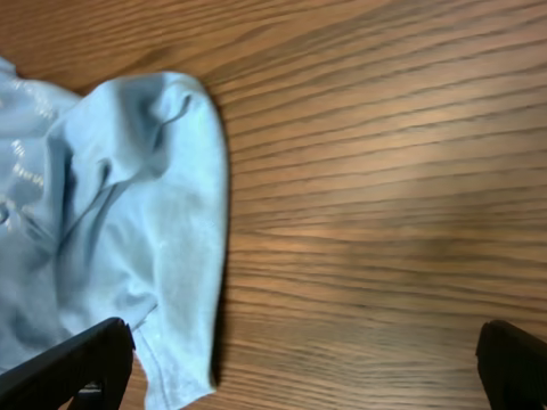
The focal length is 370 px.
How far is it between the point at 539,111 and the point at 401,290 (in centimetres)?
11.1

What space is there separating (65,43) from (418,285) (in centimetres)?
29.1

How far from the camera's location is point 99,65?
0.267 meters

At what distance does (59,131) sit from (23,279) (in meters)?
0.127

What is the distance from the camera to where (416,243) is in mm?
189

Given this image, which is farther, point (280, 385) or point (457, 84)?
point (280, 385)

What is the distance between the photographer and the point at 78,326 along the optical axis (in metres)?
0.275

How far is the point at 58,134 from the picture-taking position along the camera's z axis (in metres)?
0.241

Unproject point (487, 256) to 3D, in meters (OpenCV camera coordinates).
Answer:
(0.106, 0.026, 0.175)

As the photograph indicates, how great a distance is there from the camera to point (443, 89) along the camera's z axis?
178 mm

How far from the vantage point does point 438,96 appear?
0.588 ft

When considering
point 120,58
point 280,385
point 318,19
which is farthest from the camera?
point 120,58

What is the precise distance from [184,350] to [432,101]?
0.656 feet

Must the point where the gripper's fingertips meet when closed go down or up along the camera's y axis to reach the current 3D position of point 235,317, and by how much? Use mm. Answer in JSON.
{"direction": "down", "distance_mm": 37}

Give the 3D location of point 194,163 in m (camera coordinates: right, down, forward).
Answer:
(-0.049, -0.026, 0.235)

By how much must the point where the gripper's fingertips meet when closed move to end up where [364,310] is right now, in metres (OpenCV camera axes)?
(0.043, 0.024, 0.108)

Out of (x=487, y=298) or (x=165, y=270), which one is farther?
(x=165, y=270)

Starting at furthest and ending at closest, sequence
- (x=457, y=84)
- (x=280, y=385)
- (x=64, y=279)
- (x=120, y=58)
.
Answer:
(x=64, y=279) > (x=120, y=58) > (x=280, y=385) > (x=457, y=84)

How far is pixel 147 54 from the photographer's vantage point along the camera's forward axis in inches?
9.83

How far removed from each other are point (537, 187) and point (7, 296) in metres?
0.361

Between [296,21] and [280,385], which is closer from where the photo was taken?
[296,21]

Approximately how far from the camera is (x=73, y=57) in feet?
0.906

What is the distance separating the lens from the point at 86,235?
0.884 ft

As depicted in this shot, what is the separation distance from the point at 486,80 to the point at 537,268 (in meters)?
0.094

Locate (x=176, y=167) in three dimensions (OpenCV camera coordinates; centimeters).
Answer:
(-6.2, -2.4, 24.3)

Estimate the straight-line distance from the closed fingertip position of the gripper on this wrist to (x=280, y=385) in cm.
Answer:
15.3

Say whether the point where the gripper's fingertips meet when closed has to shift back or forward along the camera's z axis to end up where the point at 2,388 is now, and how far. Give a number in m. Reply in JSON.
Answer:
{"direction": "back", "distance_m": 0.032}
